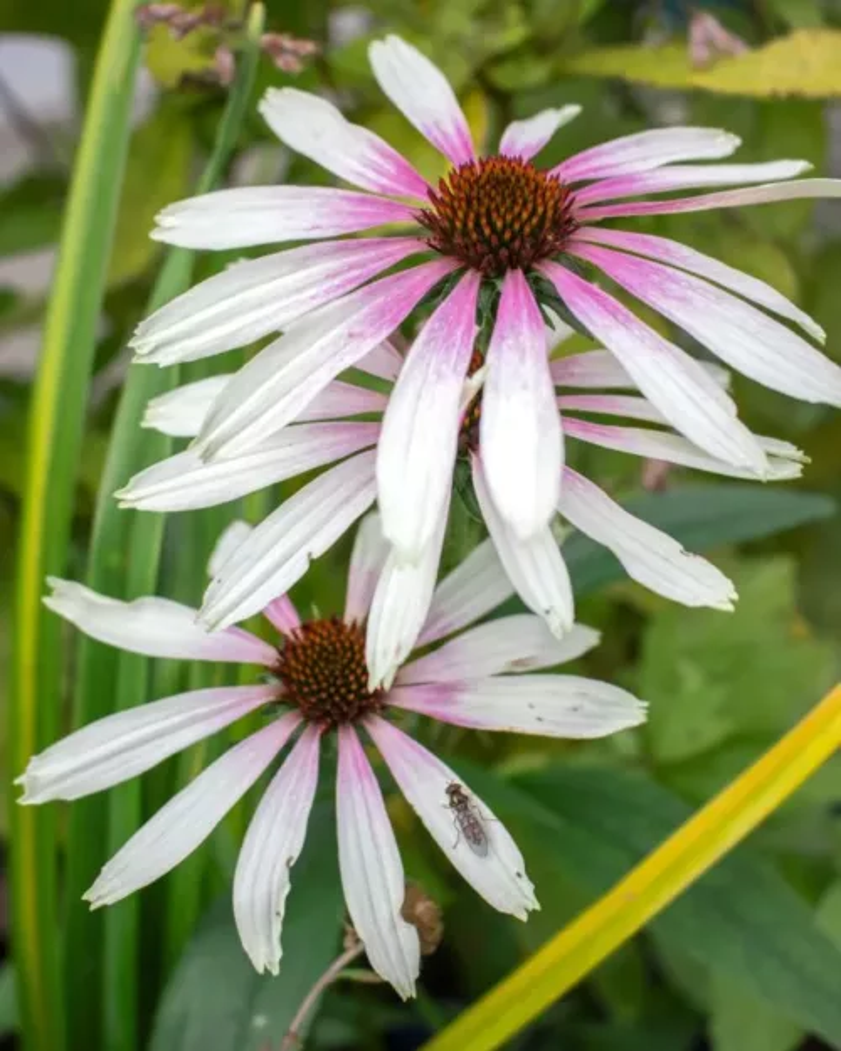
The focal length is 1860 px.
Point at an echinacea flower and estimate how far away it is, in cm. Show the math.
Pixel: (357, 495)
Edge pixels: (120, 495), (796, 475)
Span in pixels = √((796 − 120)² + (495 − 475)²) = 676 px
Actual span ≈ 9.8 cm
Depth = focal length × actual span ÷ span in pixels = 1860 × 9.8 ÷ 676 = 27.0 cm
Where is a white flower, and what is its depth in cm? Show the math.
Pixel: (317, 713)
Edge pixels: (19, 779), (640, 708)
Span in pixels = √((640 − 19)² + (779 − 708)²) = 625 px
Actual span ≈ 10.0 cm
Depth = focal length × actual span ÷ span in pixels = 1860 × 10.0 ÷ 625 = 29.8 cm
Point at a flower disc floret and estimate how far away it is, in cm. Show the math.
Pixel: (498, 214)
Edge pixels: (417, 217), (571, 214)
Span in pixels = √((571 − 417)² + (217 − 214)²) = 154 px
Actual span ≈ 2.3 cm
Depth = focal length × actual span ÷ span in pixels = 1860 × 2.3 ÷ 154 = 27.8 cm
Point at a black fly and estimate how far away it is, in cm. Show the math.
Pixel: (466, 819)
Edge pixels: (451, 781), (483, 856)
Span in pixels = √((483 − 451)² + (856 − 781)²) = 82 px
Actual span ≈ 1.3 cm
Depth = focal length × actual span ÷ span in pixels = 1860 × 1.3 ÷ 82 = 29.5 cm
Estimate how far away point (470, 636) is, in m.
0.318
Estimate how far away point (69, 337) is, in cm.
36.2
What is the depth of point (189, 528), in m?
0.379
